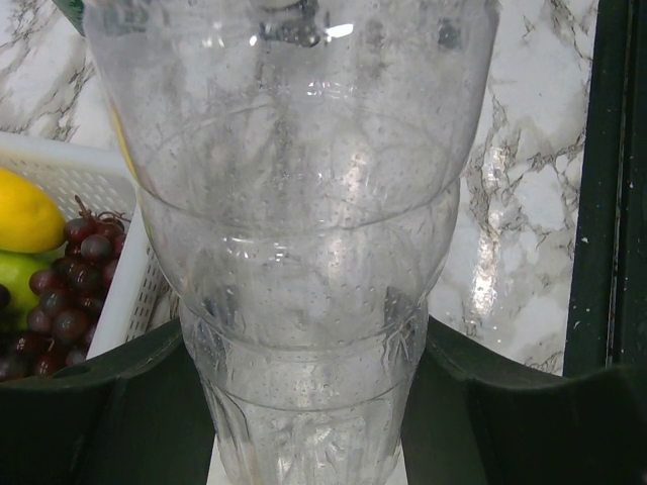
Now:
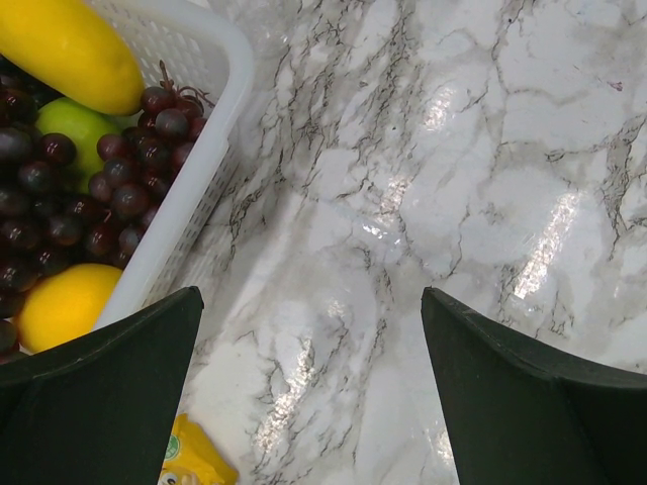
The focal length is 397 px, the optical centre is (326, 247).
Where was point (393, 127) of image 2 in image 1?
[294, 200]
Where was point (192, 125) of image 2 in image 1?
[115, 244]
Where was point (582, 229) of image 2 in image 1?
[466, 245]
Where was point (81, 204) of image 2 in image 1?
[23, 340]
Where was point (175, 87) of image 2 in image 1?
[93, 214]
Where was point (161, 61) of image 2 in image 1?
[76, 195]
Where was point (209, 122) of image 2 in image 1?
[127, 241]
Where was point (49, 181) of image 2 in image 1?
out of view
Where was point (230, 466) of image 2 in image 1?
out of view
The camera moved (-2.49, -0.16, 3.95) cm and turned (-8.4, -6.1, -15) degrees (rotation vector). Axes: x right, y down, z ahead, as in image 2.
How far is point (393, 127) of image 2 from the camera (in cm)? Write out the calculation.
Same point in image 1: (294, 200)
Lens distortion: small
With the camera's turn undone = (294, 200) rotated by (8.4, 6.1, 15) degrees = (357, 139)
Parallax in x = 357 - 393 = -36 px
Pixels from centre = 357 - 326 = 31 px
Depth = (focal length * move right - pixels from centre * move ahead) / parallax = (397 * (-2.49) - 31 * 3.95) / (-36) = (-988.53 - 122.45) / (-36) = -1110.98 / (-36) = 30.9 cm
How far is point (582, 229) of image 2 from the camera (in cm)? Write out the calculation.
Same point in image 1: (466, 245)
Lens distortion: small
With the camera's turn undone = (466, 245) rotated by (8.4, 6.1, 15) degrees = (519, 230)
Parallax in x = 519 - 582 = -63 px
Pixels from centre = 519 - 326 = 193 px
Depth = (focal length * move right - pixels from centre * move ahead) / parallax = (397 * (-2.49) - 193 * 3.95) / (-63) = (-988.53 - 762.35) / (-63) = -1750.88 / (-63) = 27.8 cm
